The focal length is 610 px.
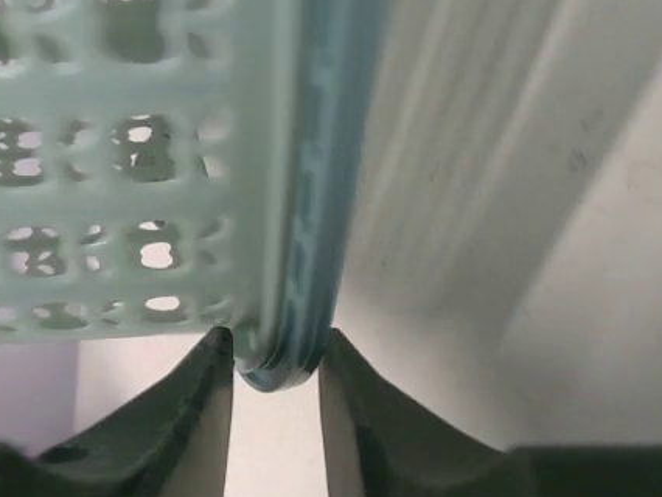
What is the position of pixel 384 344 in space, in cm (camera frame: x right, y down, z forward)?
(1.8, 3.2, 20.5)

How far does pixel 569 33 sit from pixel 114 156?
0.11m

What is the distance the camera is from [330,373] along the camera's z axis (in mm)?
118

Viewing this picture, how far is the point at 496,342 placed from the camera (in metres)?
0.17

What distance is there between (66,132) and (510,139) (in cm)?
11.0

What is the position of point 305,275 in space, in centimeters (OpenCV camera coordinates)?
(-0.5, 0.5, 12.0)

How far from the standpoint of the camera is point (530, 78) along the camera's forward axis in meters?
0.16

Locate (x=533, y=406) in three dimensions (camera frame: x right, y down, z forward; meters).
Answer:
(0.051, 0.040, 0.157)

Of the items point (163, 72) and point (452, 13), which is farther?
point (452, 13)

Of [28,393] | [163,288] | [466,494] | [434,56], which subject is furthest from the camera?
[28,393]

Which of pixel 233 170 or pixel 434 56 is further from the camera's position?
pixel 434 56

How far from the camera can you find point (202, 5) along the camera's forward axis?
0.289 ft

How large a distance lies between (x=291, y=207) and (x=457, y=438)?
0.05 m

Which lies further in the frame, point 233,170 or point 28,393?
point 28,393

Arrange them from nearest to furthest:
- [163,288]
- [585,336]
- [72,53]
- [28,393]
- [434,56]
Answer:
[72,53], [163,288], [585,336], [434,56], [28,393]

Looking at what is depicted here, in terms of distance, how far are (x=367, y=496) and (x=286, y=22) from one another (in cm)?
6.7

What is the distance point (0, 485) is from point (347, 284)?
0.625 feet

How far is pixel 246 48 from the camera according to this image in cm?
9.3

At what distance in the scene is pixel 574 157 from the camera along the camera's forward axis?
0.15 meters

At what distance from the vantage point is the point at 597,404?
0.468 ft

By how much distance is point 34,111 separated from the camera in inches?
3.69

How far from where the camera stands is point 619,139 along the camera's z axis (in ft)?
0.45

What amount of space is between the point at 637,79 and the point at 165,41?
0.10 m
